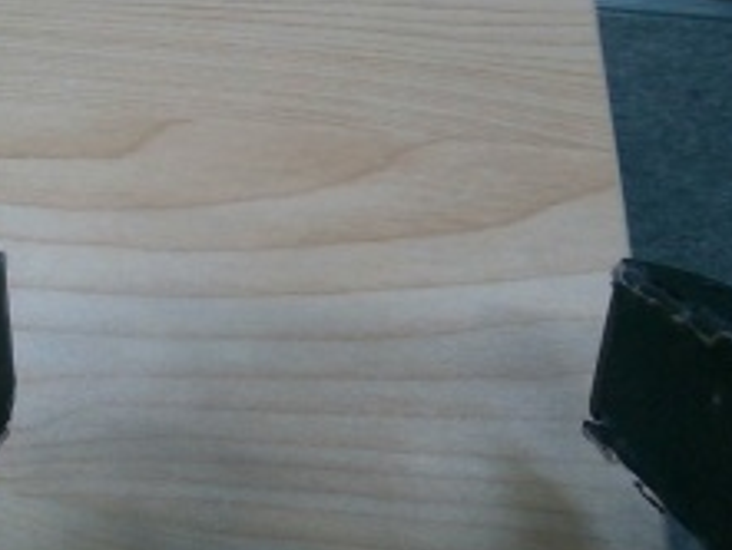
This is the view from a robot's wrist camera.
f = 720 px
Q: Estimate the camera's range to point (674, 213).
A: roughly 1062 mm
Q: Estimate the camera's range to point (594, 448).
A: roughly 122 mm
Q: Point (475, 389) or point (392, 147): which one is farther away from the camera?
A: point (392, 147)
Q: Which one is deeper in the image, point (551, 250) or point (299, 492)?
A: point (551, 250)
Q: Give me the range from the camera to point (296, 91).
A: roughly 165 mm
Q: Straight-line distance, point (551, 250) to point (674, 213)?
A: roughly 994 mm
